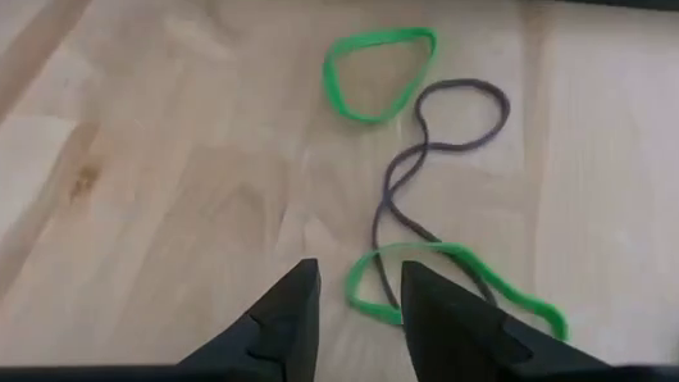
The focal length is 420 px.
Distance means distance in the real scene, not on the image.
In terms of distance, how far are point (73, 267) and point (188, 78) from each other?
0.332 feet

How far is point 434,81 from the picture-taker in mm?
203

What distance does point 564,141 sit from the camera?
18.6 cm

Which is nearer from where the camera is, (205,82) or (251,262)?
(251,262)

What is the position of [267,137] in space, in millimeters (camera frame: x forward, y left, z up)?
(184, 32, 23)

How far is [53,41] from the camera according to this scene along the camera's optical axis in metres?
0.21

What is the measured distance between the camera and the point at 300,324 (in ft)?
0.24

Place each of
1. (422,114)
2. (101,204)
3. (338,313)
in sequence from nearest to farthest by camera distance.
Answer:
1. (338,313)
2. (101,204)
3. (422,114)

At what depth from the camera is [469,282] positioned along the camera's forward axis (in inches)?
5.97

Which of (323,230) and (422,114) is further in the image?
(422,114)

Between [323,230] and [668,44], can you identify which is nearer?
[323,230]

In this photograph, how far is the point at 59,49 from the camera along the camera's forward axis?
212mm

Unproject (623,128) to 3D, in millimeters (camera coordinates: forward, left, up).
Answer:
(190, -126, 27)

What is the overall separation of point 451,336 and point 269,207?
0.347 feet

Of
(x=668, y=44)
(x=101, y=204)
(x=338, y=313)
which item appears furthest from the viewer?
(x=668, y=44)

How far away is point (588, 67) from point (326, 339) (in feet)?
0.60

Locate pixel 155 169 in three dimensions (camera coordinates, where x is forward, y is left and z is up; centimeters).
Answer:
(17.4, 7.8, 0.9)

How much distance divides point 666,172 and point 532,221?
66 millimetres

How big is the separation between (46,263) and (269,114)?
10.8 centimetres

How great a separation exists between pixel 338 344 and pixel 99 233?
102mm

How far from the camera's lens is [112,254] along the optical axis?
0.15 m

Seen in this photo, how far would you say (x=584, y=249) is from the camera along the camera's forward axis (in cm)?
16.0

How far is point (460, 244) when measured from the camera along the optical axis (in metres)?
0.16
